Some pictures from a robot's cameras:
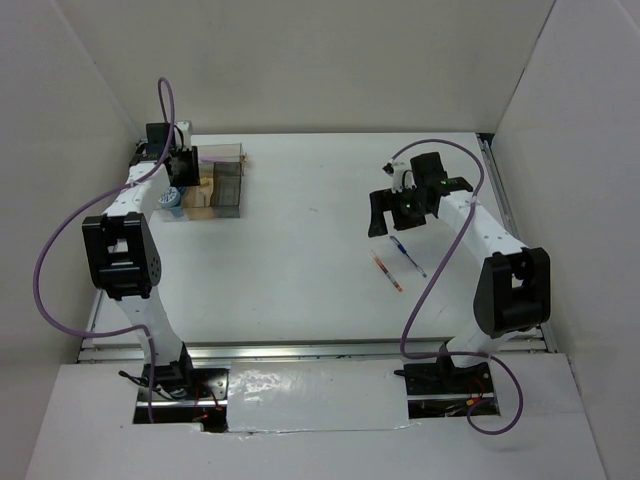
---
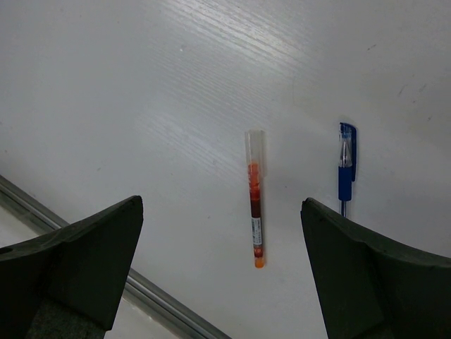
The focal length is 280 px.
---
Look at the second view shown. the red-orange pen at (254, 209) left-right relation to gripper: right
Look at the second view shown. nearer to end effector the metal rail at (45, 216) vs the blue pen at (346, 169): the blue pen
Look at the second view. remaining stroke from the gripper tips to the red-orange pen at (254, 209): 58 mm
